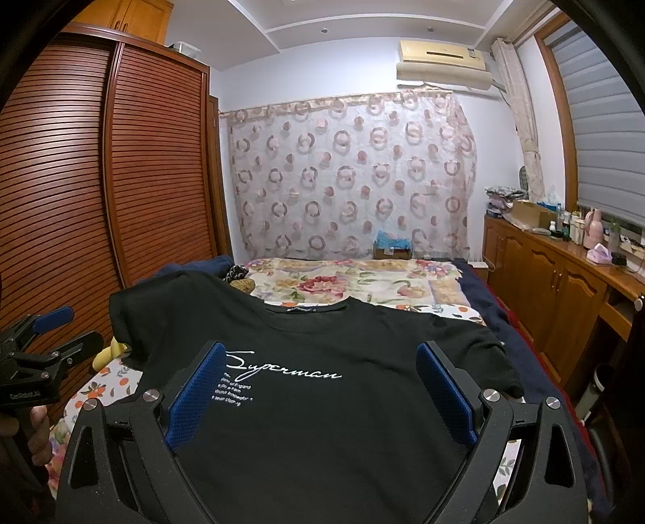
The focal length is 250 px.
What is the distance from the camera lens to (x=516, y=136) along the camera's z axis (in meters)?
1.532

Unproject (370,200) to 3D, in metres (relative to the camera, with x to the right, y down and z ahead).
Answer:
(0.432, -0.671, 2.133)

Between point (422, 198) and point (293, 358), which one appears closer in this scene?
point (293, 358)

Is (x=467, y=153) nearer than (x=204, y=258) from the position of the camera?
No

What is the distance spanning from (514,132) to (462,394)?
2645 millimetres

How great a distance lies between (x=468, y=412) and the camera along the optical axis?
6.4 cm

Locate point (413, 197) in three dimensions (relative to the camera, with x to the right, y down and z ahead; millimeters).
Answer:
(799, -690, 2024)

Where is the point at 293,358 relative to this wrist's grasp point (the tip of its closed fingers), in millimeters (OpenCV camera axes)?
(-42, 82, 233)

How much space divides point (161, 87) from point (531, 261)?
2316 mm

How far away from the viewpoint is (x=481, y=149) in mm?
1703

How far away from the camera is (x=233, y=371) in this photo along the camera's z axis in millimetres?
337

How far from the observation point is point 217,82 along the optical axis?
1930 mm

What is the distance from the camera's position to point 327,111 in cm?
191.1

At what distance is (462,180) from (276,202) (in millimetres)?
1705

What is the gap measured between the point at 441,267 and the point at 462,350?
120.8cm

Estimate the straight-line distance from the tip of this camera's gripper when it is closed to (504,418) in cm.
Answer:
9.3

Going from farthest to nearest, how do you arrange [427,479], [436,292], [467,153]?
[467,153]
[436,292]
[427,479]

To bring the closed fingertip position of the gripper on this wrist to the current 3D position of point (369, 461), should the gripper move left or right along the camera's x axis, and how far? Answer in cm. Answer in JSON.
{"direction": "right", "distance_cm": 4.5}

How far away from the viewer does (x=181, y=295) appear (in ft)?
1.436

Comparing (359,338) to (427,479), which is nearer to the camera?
(427,479)

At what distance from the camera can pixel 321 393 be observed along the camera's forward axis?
11.58 inches

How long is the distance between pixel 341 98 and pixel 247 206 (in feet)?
4.514

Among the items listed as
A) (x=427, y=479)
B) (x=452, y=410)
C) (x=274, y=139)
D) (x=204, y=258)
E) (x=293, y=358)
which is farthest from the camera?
(x=274, y=139)

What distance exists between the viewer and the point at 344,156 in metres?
2.040

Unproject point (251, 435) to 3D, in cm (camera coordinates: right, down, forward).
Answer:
(-7.7, 17.6, 23.5)

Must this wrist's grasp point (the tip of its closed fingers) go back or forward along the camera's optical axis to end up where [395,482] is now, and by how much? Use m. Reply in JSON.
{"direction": "forward", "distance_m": 0.041}

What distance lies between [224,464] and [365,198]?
2.188 m
